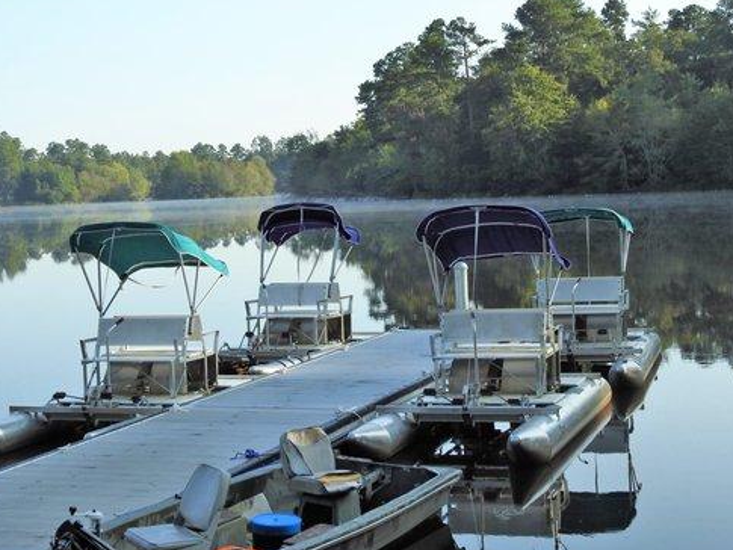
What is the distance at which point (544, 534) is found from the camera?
11865mm

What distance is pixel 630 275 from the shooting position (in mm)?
36218

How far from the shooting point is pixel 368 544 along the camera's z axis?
9917 mm

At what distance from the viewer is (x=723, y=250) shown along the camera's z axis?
42.1 metres

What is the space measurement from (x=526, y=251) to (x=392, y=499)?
21.4 ft

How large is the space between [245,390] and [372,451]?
3768 mm

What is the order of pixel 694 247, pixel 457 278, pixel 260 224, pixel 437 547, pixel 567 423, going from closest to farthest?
pixel 437 547 < pixel 567 423 < pixel 457 278 < pixel 260 224 < pixel 694 247

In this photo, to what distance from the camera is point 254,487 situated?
10.7 m

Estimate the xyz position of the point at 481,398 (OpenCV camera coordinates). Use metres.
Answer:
(1.35, 1.45, 15.02)

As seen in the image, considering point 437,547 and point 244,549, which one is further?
point 437,547

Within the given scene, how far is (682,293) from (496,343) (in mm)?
16653

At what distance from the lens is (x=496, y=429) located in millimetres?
15896

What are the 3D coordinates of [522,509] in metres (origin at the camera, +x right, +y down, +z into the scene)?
(1.53, 2.32, 12.61)

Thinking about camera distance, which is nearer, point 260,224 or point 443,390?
point 443,390

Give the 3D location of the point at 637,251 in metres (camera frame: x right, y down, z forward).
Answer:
(9.38, -0.81, 44.37)

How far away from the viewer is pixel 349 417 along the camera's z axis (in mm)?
15000

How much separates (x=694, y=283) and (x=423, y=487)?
2418cm

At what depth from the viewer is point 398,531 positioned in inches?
409

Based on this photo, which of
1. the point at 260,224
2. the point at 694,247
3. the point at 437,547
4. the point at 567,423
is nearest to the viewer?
the point at 437,547

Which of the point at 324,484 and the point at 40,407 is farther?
the point at 40,407

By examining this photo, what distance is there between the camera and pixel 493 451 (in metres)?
15.2

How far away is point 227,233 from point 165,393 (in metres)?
62.3

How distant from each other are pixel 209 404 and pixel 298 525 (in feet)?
20.6
